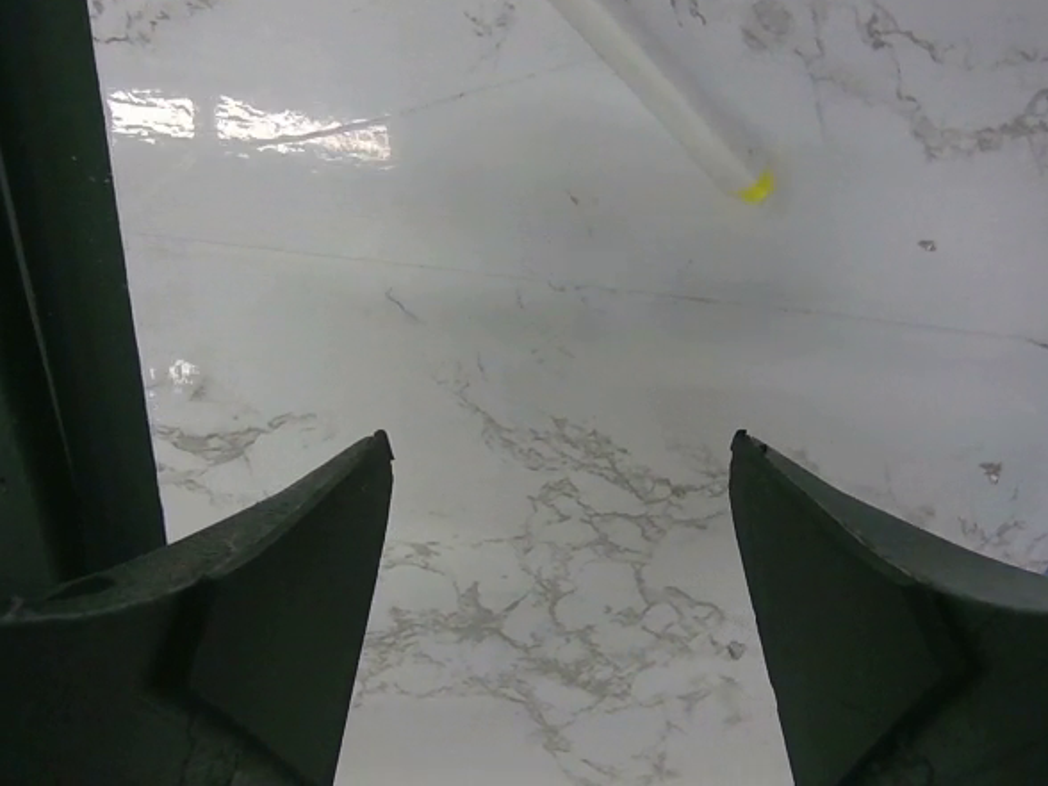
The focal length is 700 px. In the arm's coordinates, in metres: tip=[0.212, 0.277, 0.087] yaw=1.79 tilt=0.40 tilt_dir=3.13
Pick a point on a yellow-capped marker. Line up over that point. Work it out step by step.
Yellow-capped marker: at (761, 188)
Going straight down, the gripper lands at: (535, 314)
Gap right in the picture: about 0.062 m
Gap up in the picture: about 0.040 m
Picture right, in the arm's axes = (cos(yaw), sin(yaw)) = (cos(1.79), sin(1.79)) = (-0.217, 0.976)
Picture up, in the arm's axes = (-sin(yaw), cos(yaw)) = (-0.976, -0.217)
Move = gap right * picture right + gap up * picture up = 0.062 * (-0.217, 0.976) + 0.040 * (-0.976, -0.217) = (-0.052, 0.052) m
Goal = tip + move = (0.212, 0.277) + (-0.052, 0.052) = (0.160, 0.329) m
Distance to move = sqrt((-0.052)^2 + 0.052^2) = 0.074 m
Lined up already (within 0.02 m)? 0.074 >= 0.02, so no
